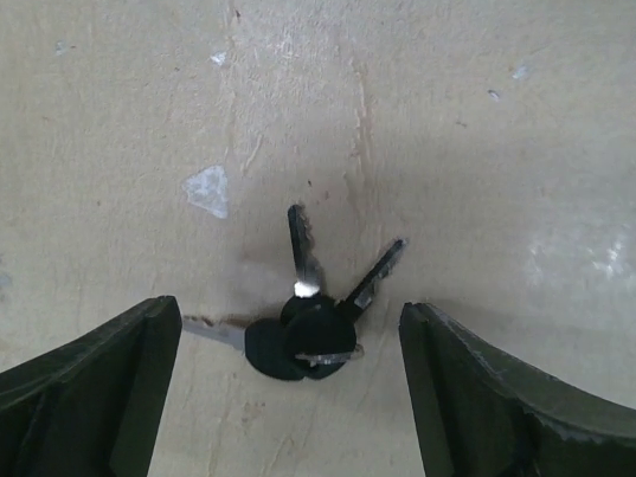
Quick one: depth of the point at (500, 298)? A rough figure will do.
15 centimeters.

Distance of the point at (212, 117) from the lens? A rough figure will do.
16 centimeters.

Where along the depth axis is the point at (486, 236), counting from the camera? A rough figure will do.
15 centimeters.

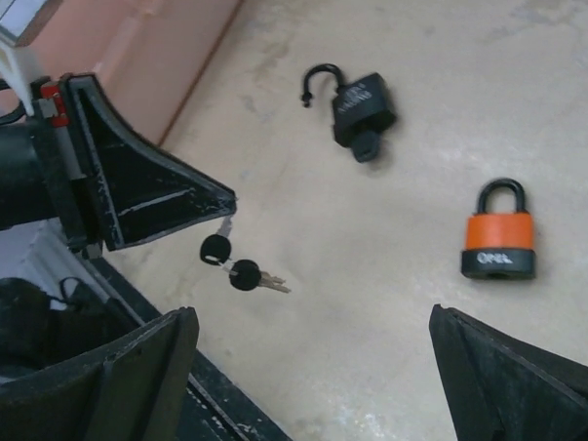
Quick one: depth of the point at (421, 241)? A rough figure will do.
32 centimeters.

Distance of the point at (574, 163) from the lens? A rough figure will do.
27 centimeters.

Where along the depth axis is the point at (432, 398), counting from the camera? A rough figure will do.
28 centimeters.

